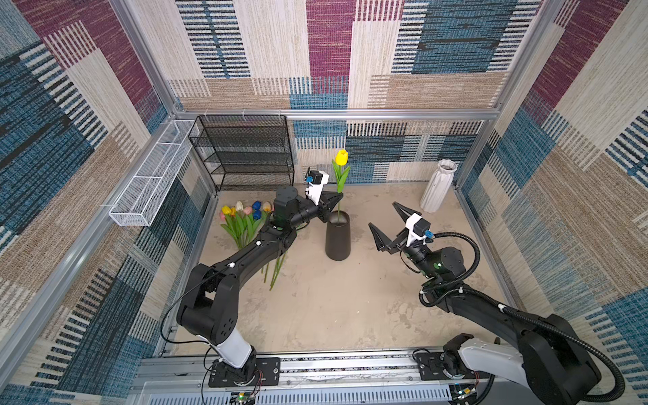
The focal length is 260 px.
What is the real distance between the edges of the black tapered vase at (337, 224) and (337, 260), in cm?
17.2
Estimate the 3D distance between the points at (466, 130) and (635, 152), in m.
0.57
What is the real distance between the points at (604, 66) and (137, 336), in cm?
142.1
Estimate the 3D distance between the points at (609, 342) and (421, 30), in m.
0.97
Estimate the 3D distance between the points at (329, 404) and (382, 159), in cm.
94.7
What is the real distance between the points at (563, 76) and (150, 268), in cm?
135.0
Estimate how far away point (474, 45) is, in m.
0.82
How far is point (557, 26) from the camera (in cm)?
74.3
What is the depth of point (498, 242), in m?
1.01
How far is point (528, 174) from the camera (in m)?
0.86
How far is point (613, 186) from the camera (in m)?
0.60
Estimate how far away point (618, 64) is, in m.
0.58
